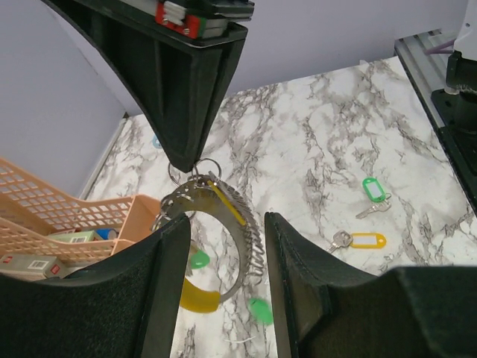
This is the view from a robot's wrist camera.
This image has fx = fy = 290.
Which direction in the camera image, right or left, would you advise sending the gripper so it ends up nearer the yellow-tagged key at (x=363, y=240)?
right
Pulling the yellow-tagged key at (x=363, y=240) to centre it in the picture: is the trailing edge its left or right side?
right
